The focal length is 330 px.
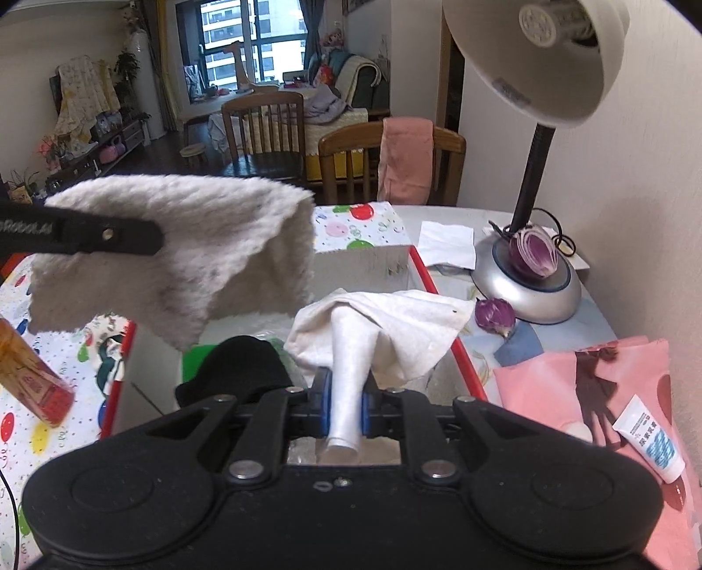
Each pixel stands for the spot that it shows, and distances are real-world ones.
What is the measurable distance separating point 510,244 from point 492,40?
259mm

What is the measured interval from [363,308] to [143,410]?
23.3 cm

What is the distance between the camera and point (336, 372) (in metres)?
0.12

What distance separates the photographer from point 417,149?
882mm

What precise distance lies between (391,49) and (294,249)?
1.87 meters

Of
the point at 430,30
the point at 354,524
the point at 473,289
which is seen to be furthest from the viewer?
the point at 430,30

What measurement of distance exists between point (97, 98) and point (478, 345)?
4.32 meters

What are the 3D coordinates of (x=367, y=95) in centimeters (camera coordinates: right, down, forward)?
(12.6, -118.3, 163.8)

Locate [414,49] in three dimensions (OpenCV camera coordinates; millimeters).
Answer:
(394, -1419, 1431)

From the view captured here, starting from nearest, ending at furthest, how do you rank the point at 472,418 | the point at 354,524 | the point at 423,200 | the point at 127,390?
1. the point at 354,524
2. the point at 472,418
3. the point at 127,390
4. the point at 423,200

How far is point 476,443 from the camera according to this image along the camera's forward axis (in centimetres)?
6.6

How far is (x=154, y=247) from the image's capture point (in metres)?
0.15

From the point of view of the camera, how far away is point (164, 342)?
0.31 metres

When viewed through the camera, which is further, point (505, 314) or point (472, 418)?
point (505, 314)

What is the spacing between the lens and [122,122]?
295.4 centimetres

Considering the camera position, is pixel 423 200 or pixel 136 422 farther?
pixel 423 200

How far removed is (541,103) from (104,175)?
12.752 feet

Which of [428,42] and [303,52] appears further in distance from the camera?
[303,52]

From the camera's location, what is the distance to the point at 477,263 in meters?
0.42

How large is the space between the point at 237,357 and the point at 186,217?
0.12 meters

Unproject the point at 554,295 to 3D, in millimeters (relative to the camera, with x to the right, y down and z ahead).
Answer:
(273, -5, 365)

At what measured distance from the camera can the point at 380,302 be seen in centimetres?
15.6

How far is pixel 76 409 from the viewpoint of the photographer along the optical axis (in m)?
0.29
